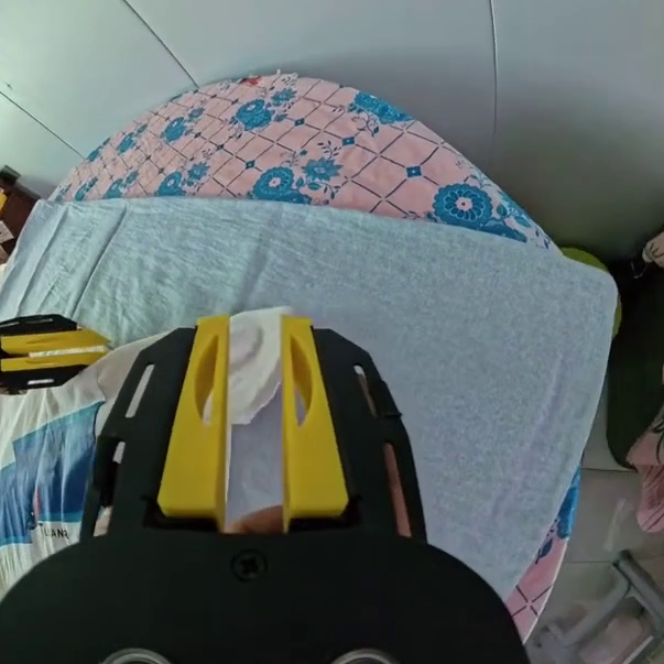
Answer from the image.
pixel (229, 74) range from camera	524mm.
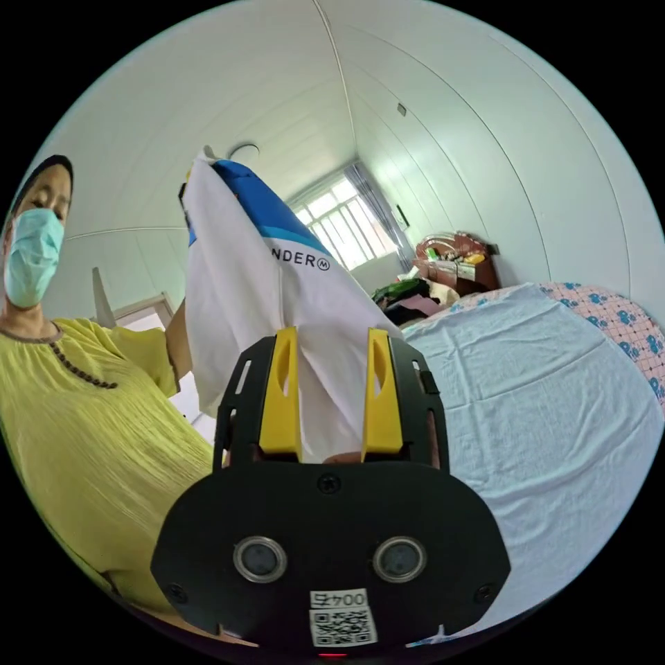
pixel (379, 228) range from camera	3595mm.
